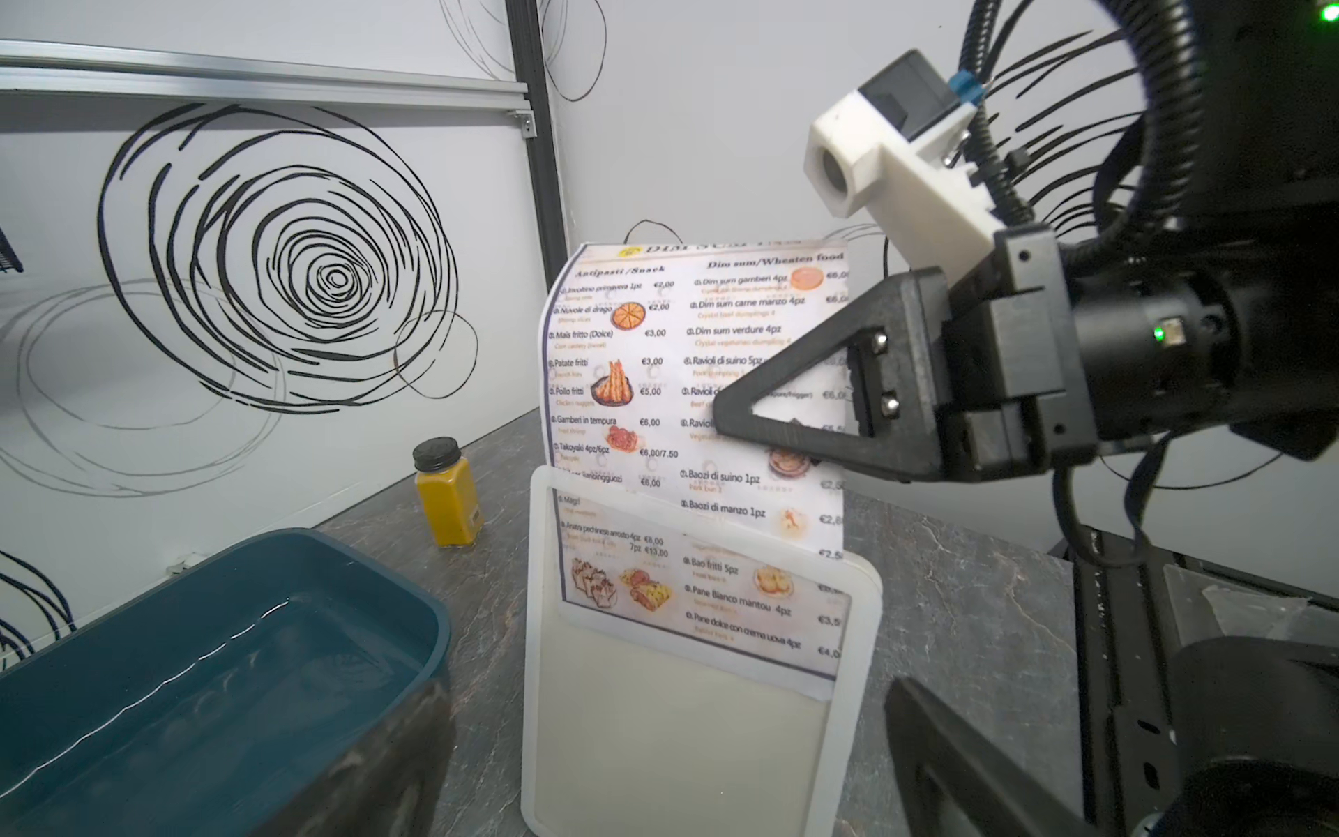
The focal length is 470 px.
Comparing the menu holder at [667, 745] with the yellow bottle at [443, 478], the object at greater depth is the yellow bottle.
